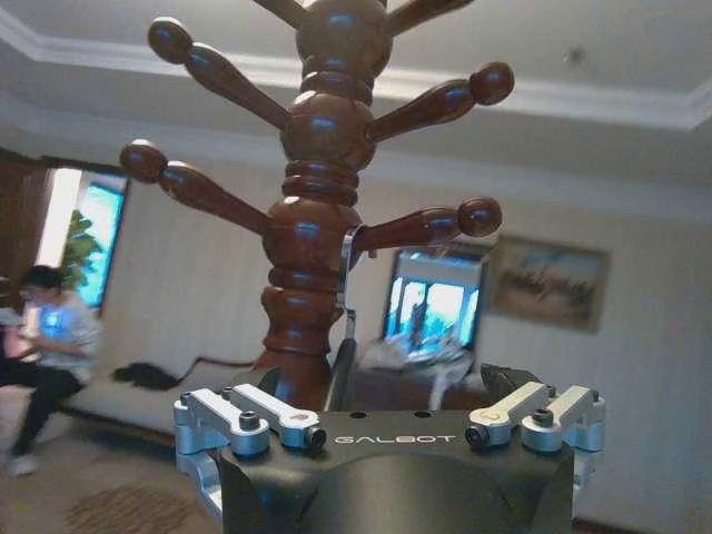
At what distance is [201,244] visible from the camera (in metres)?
3.650

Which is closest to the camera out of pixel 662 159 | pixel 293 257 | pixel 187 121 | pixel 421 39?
pixel 293 257

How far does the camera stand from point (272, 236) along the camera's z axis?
36.2 cm

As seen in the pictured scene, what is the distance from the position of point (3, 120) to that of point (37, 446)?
8.974 feet

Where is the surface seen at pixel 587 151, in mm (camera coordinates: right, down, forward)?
(1467, -772, 2779)

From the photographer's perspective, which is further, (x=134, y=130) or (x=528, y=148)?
(x=134, y=130)

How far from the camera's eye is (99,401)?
286.6cm

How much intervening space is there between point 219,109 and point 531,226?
8.049 feet

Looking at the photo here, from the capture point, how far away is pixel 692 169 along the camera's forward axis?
109.36 inches

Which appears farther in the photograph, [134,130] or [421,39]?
[134,130]

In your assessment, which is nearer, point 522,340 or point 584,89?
point 584,89

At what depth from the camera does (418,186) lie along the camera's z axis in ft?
11.255

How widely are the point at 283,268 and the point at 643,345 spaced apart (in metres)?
3.510

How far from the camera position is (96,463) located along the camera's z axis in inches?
107.90

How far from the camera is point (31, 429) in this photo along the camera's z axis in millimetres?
2634

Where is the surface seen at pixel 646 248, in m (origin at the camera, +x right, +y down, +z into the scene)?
(2.108, -0.176, 3.174)

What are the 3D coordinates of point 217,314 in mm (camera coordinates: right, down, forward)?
(-1147, 339, 3575)

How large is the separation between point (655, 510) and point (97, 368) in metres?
4.382

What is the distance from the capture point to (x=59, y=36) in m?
2.740

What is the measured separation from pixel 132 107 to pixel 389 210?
2189 mm

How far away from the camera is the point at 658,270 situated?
10.340ft

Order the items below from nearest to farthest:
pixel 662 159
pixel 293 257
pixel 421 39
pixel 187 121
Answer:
pixel 293 257 < pixel 421 39 < pixel 662 159 < pixel 187 121

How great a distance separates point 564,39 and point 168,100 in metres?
2.614
